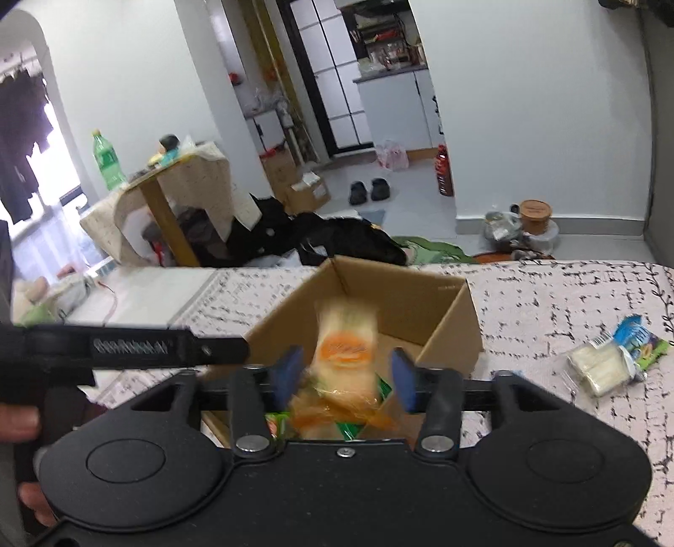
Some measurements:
How much larger is the depth of the white-wrapped snack near (595, 366) than that of the pale orange-printed packet near (343, 358)?
a) 0.2 feet
b) 0.8 feet
c) 0.4 feet
d) 0.1 feet
a
From this vantage point, how far off is point (433, 75)?
a) 5.4 feet
b) 3.3 feet
b
what is distance of point (473, 356) to the camera
a) 1.6 feet
b) 0.8 feet
b
Depth reading at point (228, 152)?
a) 5.2 feet
b) 2.5 feet
a
